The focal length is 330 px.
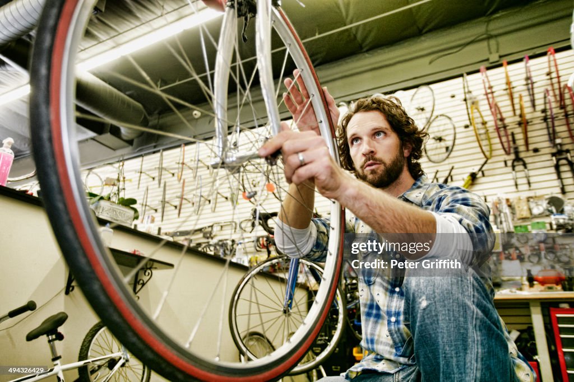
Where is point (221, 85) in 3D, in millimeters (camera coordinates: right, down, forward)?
(-183, -296, 924)

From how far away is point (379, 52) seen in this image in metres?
4.86

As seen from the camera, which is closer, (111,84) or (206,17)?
(206,17)

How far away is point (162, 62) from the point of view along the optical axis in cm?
520

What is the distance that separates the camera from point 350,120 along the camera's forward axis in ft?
5.57

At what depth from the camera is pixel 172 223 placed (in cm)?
593

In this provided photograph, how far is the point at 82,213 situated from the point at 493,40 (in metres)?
5.25

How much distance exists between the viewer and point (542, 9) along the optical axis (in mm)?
4066

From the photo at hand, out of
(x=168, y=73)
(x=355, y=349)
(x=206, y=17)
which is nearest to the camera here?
(x=355, y=349)

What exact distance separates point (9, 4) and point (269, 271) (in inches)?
157

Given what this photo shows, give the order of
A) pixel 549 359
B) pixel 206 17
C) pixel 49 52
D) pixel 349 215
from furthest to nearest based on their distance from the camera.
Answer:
1. pixel 206 17
2. pixel 549 359
3. pixel 349 215
4. pixel 49 52

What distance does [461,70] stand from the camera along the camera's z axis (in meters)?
4.42

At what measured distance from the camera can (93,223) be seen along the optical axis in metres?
0.51

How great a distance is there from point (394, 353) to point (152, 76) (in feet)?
18.6

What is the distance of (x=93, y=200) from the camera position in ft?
7.70

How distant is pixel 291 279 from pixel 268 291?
6.93 ft

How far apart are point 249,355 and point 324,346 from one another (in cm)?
162

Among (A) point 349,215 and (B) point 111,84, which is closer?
(A) point 349,215

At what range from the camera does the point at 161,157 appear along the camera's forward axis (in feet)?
19.8

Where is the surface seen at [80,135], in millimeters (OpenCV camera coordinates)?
(-4121, -1104, 6594)

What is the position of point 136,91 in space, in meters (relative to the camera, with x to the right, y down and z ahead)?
(-2.73, -1.81, 5.99)

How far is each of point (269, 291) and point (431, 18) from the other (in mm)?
4090

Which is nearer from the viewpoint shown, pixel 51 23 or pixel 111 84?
pixel 51 23
